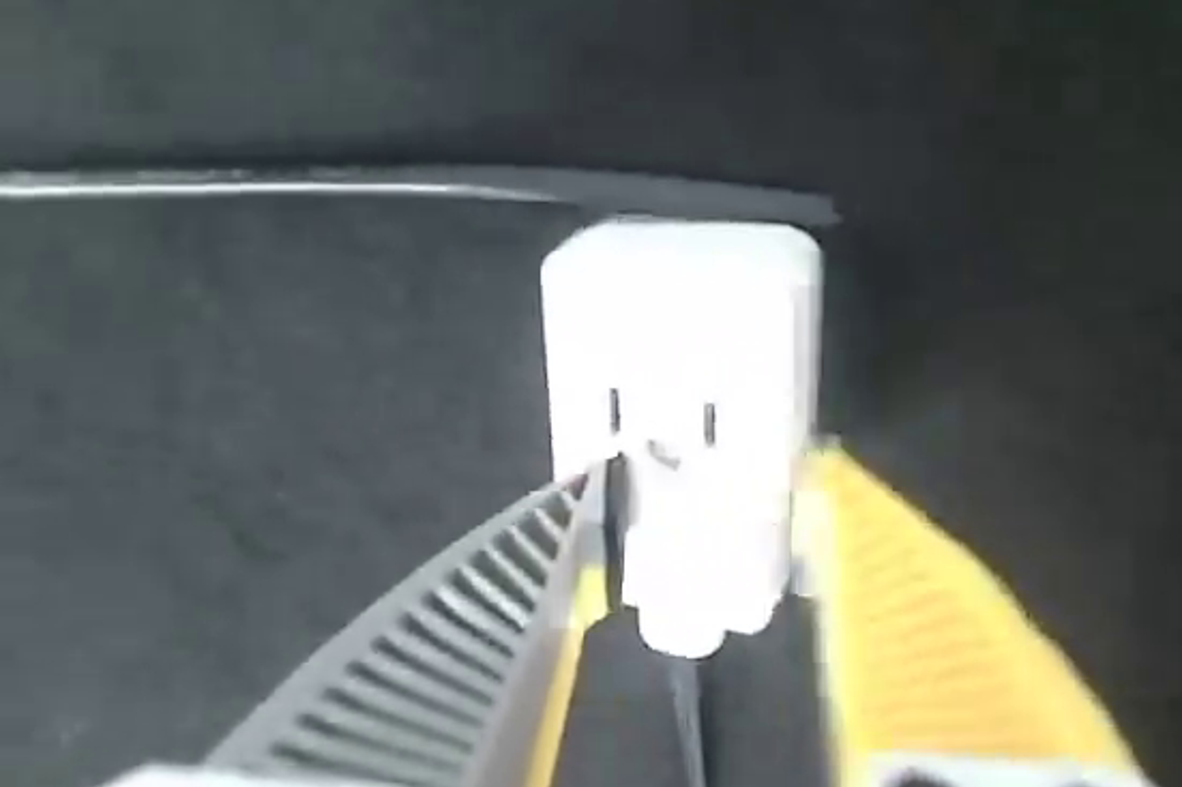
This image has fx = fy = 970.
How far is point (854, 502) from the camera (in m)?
0.11
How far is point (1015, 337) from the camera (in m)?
0.13
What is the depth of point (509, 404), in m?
0.13
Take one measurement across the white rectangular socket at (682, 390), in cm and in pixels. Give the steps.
Real size ≈ 5.5 cm
Endpoints: (682, 224), (682, 655)
Size in the image = 655 - 224 = 431 px
